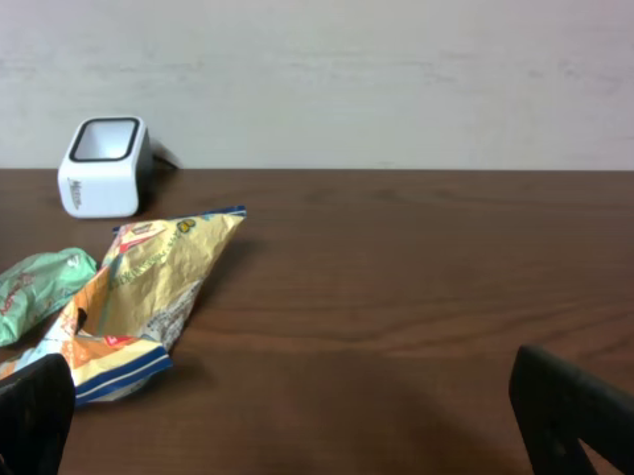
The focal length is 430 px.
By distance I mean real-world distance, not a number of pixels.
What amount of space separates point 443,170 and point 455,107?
0.08m

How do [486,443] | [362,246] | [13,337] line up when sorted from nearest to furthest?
[486,443]
[13,337]
[362,246]

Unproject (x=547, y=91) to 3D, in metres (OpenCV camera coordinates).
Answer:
(0.293, -0.186, 0.565)

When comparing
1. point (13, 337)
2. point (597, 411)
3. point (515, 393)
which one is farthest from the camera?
point (13, 337)

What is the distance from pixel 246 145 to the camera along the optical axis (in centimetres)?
59.7

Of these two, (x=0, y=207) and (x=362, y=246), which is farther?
(x=0, y=207)

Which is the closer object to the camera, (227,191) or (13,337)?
(13,337)

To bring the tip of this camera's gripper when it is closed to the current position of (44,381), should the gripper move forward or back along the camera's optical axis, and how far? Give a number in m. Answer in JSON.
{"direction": "back", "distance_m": 0.019}

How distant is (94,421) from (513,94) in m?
0.58

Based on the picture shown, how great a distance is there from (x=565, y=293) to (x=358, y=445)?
0.23 metres

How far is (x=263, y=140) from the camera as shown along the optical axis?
1.943ft

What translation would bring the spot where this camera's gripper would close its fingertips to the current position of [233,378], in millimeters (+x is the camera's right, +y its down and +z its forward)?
(-51, 63, 200)

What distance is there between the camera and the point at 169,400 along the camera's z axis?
0.28 meters

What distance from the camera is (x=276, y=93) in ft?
1.83

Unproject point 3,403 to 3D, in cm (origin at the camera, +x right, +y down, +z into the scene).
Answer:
(-4.9, 2.6, 6.3)

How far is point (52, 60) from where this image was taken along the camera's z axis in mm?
532

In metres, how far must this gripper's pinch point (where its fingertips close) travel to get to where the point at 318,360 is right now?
0.22

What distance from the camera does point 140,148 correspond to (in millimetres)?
489

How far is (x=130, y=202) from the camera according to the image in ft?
1.55

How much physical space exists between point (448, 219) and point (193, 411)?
33.7 centimetres

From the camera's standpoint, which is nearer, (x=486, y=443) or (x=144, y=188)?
(x=486, y=443)

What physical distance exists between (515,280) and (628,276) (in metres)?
0.10

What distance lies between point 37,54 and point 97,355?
1.591ft

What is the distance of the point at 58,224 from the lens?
18.51 inches

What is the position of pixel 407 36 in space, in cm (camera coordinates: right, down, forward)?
(10.9, -24.5, 52.7)

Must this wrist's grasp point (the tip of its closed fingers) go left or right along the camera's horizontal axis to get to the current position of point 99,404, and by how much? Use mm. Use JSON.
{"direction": "left", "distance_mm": 137}

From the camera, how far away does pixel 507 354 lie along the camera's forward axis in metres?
0.32
